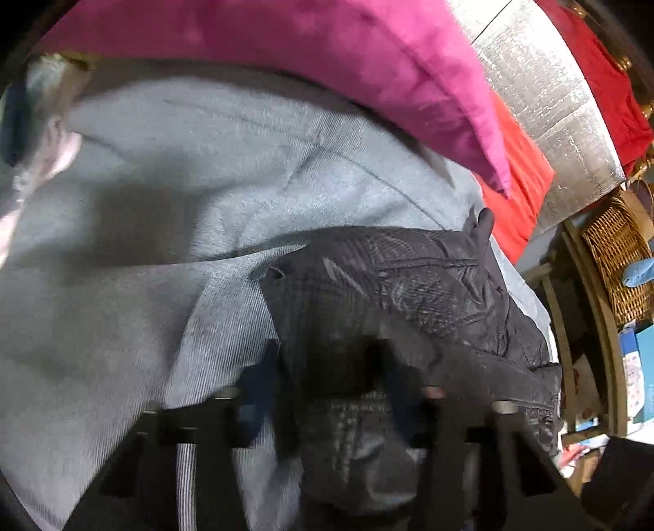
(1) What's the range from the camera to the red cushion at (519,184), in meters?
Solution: Around 0.478m.
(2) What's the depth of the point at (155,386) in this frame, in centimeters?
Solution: The point at (155,386) sits about 9.1cm away.
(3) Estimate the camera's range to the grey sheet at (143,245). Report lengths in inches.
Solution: Maybe 4.6in.
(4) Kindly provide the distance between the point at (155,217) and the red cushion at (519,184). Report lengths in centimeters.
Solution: About 73.9cm.
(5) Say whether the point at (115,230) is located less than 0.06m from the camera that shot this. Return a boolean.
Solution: False
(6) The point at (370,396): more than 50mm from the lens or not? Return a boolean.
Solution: True
